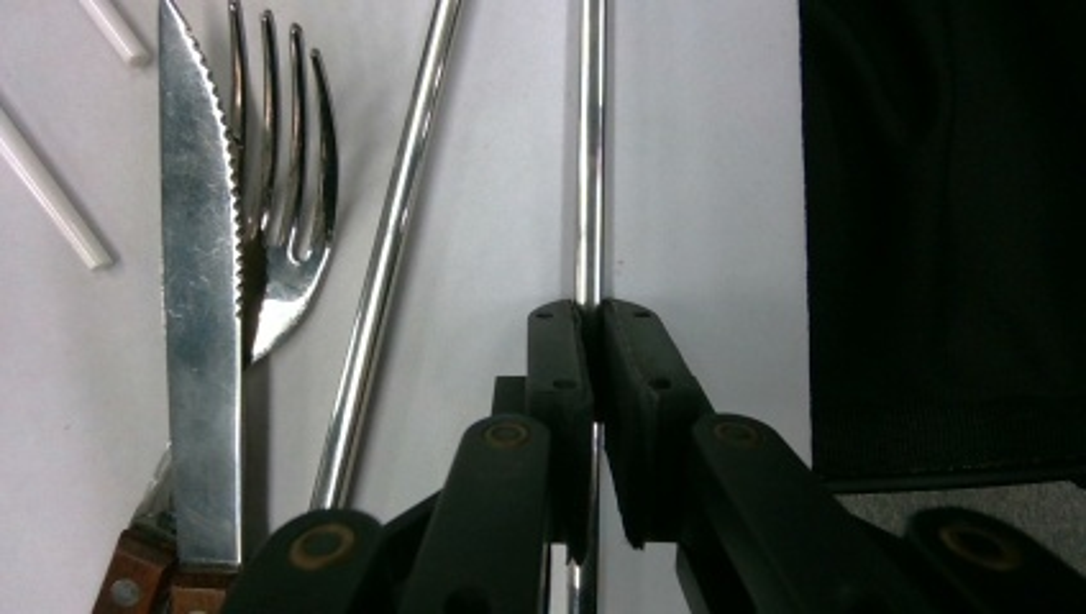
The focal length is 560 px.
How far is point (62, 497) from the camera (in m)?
0.122
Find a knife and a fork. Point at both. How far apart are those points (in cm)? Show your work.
Knife: pixel (201, 223), depth ~ 10.3 cm
Fork: pixel (288, 228), depth ~ 10.8 cm
Gap across the image ~ 1.4 cm
Depth gap = 10.8 - 10.3 = 0.5 cm
Total distance = sqrt(gap across the image**2 + depth gap**2) = sqrt(1.4**2 + 0.5**2) = 1.5 cm
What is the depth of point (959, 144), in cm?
15.4
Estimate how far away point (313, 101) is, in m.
0.105
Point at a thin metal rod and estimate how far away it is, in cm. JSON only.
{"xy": [357, 382], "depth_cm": 11.3}
